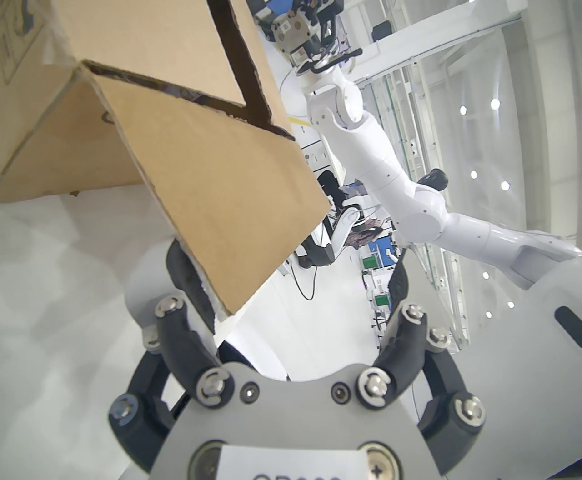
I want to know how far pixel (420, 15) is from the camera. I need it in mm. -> approximately 5734 mm
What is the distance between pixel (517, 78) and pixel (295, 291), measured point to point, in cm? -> approximately 849.6 cm
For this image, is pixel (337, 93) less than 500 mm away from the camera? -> yes
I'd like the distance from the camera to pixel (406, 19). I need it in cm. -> approximately 590.2 cm
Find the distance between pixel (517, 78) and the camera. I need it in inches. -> approximately 206.7 in
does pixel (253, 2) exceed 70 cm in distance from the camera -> no
